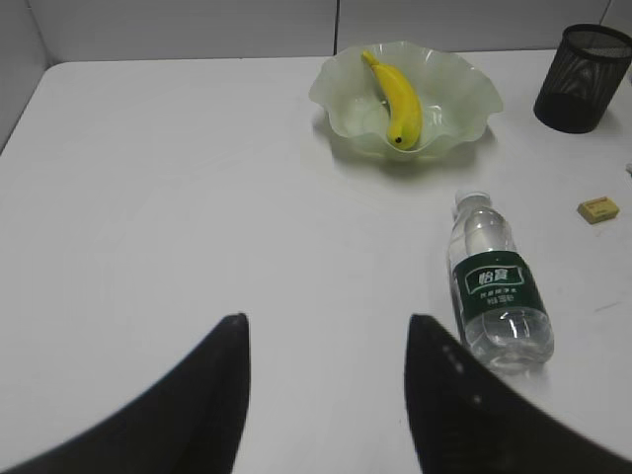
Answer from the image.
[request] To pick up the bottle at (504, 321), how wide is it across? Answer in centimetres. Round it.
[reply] About 6 centimetres
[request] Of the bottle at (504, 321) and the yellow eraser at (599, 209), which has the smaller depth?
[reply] The bottle
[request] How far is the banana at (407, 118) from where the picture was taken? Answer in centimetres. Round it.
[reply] About 52 centimetres
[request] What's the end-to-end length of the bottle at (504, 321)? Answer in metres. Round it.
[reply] About 0.16 metres
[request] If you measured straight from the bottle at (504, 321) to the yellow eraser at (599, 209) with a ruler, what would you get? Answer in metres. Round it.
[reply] About 0.21 metres
